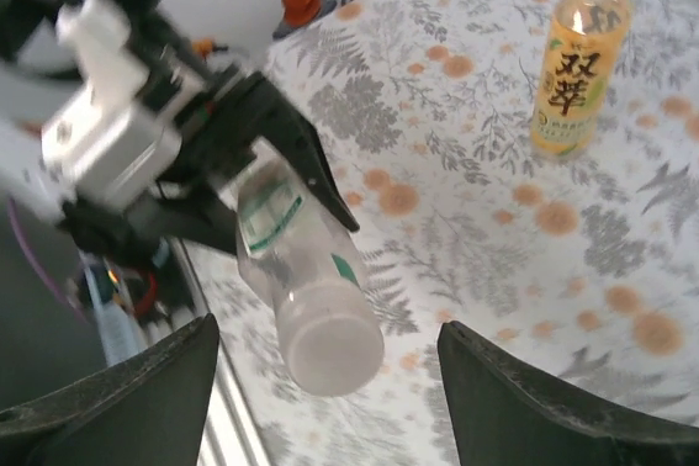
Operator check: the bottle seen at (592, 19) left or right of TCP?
Right.
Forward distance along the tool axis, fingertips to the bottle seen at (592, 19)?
0.331 m.
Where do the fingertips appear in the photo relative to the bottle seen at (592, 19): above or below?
Below.
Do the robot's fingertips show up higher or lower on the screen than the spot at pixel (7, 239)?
Lower.
